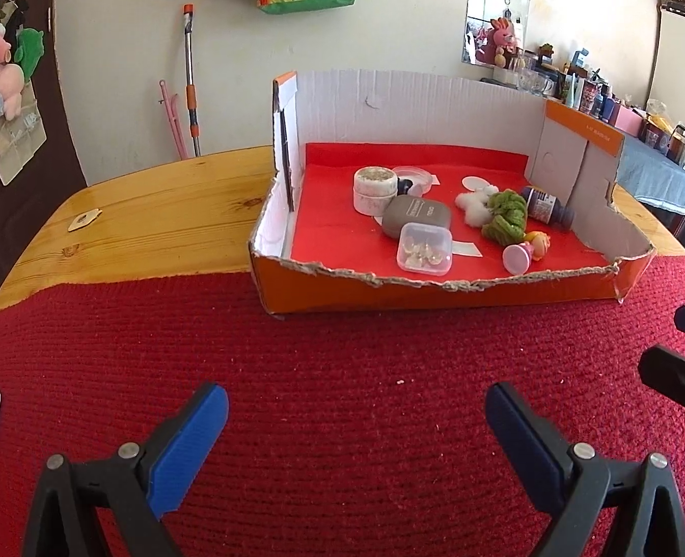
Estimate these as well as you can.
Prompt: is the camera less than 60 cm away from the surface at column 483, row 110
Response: yes

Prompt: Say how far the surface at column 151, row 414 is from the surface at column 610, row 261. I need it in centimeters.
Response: Straight line: 34.4 cm.

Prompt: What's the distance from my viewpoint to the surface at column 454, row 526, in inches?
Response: The camera is 3.6 in from the surface at column 454, row 526.

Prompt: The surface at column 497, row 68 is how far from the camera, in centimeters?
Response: Close to 94.3 cm.

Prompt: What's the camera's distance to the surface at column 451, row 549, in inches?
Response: Estimated at 3.3 in.

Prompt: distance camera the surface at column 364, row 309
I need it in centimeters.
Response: It's about 17.2 cm away.

